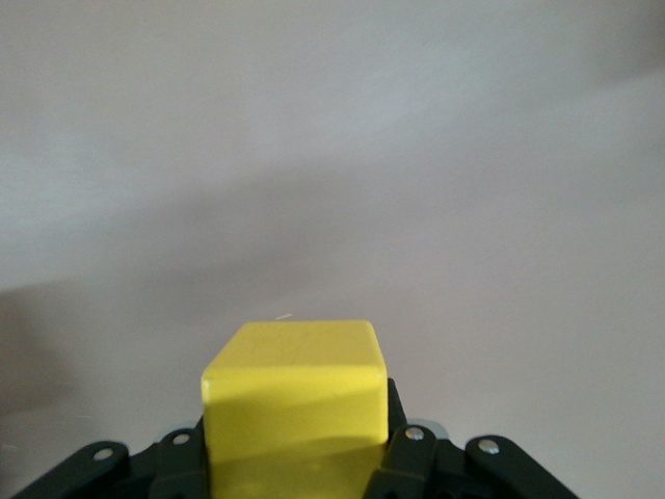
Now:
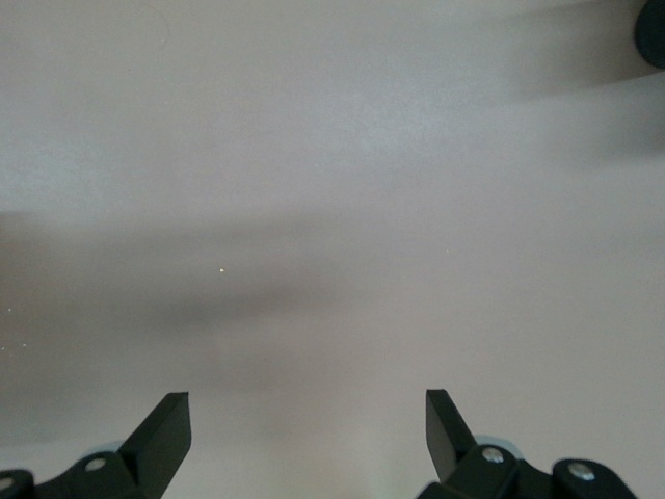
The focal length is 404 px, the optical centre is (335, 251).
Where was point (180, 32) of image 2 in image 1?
[212, 61]
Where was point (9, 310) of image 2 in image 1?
[72, 385]
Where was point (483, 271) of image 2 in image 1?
[580, 277]
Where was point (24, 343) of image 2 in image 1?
[93, 416]
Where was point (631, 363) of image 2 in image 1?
out of view
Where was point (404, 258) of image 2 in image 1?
[491, 275]
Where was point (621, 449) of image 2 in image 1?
out of view
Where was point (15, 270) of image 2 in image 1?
[71, 344]
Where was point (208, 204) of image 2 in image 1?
[268, 246]
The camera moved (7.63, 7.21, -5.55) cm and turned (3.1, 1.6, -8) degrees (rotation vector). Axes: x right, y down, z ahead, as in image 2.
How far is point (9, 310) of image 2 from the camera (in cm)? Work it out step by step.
Match in image 1: (72, 385)
Lens distortion: small
Without the rotation = (72, 385) rotated by (-3.1, -1.6, 8) degrees = (32, 372)
Parallax in y = 372 - 310 = 62 px
Pixels from centre = 372 - 251 = 121 px
Depth = (focal length * move down - pixels from centre * move ahead) / parallax = (404 * 7.21 - 121 * (-5.55)) / 62 = (2912.84 - (-671.55)) / 62 = 3584.39 / 62 = 57.8 cm
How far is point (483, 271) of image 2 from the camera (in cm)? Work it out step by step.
Match in image 1: (580, 277)
Lens distortion: small
Without the rotation = (580, 277) rotated by (-3.1, -1.6, 8) degrees = (559, 331)
Parallax in x = 559 - 483 = 76 px
Pixels from centre = 559 - 335 = 224 px
Depth = (focal length * move right - pixels from centre * move ahead) / parallax = (404 * 7.63 - 224 * (-5.55)) / 76 = (3082.52 - (-1243.2)) / 76 = 4325.72 / 76 = 56.9 cm
